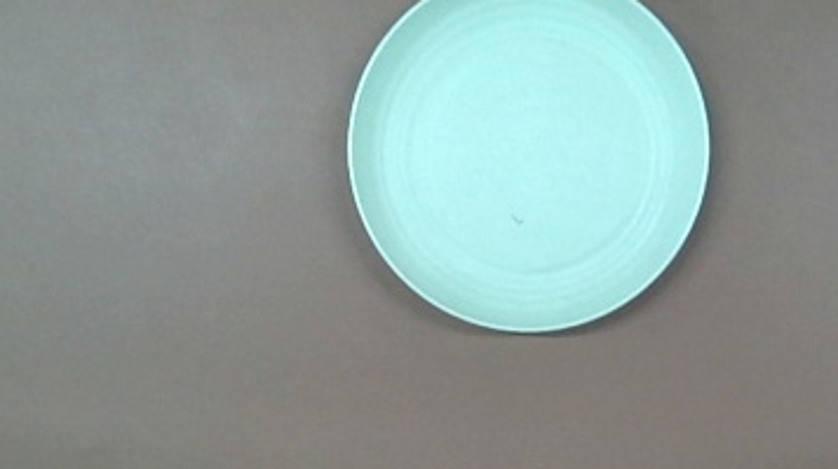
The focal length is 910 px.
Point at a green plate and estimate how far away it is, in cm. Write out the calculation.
Pixel: (531, 141)
Endpoints: (348, 148), (707, 148)
Size in pixels = 707 - 348 = 359 px
Actual size ≈ 22.6 cm
Distance = focal length · actual size / size in pixels = 910 · 22.6 / 359 = 57.3 cm
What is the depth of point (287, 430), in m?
0.614
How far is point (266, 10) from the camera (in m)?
0.584
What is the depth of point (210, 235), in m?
0.603
